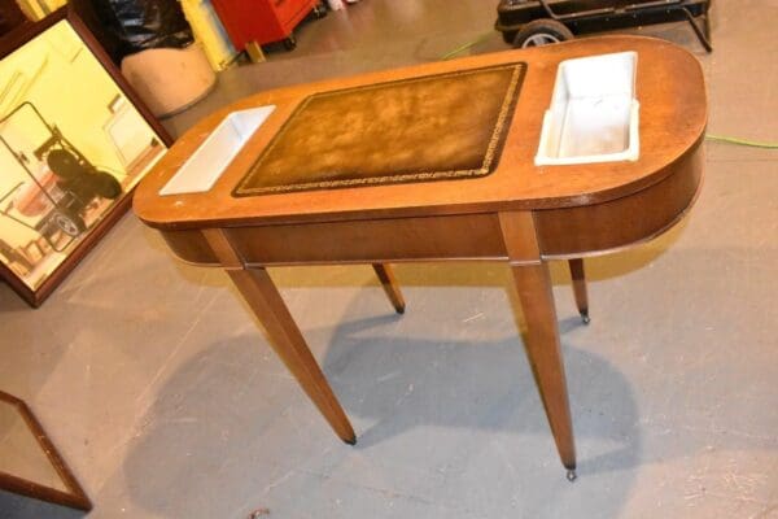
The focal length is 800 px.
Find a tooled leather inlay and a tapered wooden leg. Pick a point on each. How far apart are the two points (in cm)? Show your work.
Tooled leather inlay: pixel (392, 134), depth ≈ 158.7 cm
Tapered wooden leg: pixel (541, 328), depth ≈ 149.7 cm
Gap across the image ≈ 47.1 cm
Depth gap = 158.7 - 149.7 = 9.0 cm
Distance = sqrt(gap across the image^2 + depth gap^2) = sqrt(47.1^2 + 9.0^2) = 48.0 cm
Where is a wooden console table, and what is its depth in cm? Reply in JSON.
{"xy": [435, 188], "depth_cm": 138.7}
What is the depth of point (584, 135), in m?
1.545
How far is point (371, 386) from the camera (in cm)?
221.8
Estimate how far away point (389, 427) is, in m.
2.082
